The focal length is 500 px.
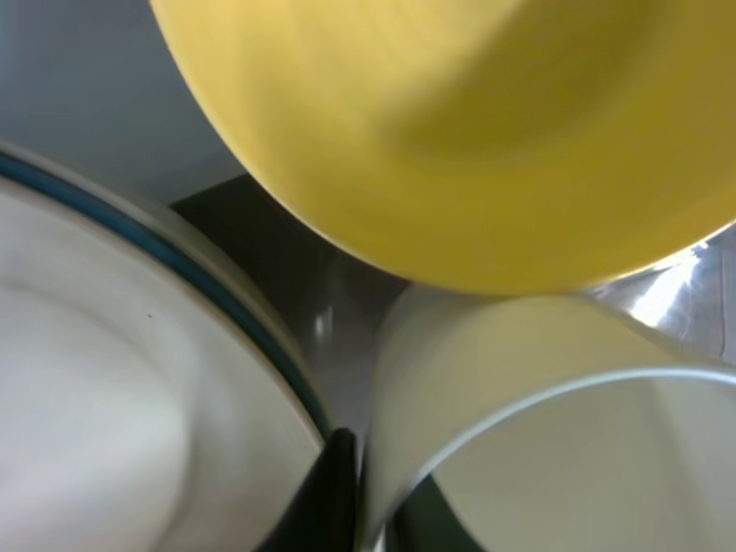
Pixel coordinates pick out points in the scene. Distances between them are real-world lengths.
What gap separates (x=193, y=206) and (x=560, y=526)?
5.15 inches

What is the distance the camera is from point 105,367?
0.14m

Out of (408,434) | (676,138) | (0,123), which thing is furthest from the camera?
(0,123)

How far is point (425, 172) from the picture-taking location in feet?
0.38

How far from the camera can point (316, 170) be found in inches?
3.69

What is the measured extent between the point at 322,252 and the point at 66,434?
0.306ft

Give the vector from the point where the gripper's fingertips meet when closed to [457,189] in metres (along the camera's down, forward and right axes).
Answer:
(-0.054, 0.020, 0.020)

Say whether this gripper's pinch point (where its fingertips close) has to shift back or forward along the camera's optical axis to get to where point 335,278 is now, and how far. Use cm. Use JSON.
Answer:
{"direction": "forward", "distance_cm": 6.5}

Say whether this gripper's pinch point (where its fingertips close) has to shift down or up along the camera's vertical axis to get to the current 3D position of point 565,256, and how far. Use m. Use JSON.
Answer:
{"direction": "up", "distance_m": 0.038}

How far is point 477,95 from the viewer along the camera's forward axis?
12.2 cm

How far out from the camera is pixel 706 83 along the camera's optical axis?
4.03 inches

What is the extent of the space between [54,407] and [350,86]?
0.12 meters

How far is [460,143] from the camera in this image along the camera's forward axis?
12.3 cm

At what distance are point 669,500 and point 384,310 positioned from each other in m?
0.09

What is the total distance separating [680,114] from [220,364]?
0.12 m

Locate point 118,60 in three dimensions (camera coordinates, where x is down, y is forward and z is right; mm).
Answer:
(-56, 129, -65)

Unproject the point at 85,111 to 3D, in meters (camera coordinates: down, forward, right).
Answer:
(-0.044, 0.133, -0.076)

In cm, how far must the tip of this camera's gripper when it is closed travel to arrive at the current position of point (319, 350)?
7.8

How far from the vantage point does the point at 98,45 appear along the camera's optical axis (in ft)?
0.42

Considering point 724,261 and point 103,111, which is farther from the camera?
point 724,261

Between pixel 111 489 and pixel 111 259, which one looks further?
pixel 111 489

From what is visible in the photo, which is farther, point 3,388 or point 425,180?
point 3,388

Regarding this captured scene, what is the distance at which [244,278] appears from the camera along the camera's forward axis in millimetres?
154

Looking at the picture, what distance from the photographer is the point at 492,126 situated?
12.4 centimetres

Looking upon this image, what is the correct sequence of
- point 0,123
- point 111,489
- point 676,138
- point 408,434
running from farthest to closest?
1. point 111,489
2. point 0,123
3. point 676,138
4. point 408,434

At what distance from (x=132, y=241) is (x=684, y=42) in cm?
12.2

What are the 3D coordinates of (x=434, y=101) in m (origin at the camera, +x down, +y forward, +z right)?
(-0.042, 0.121, 0.016)
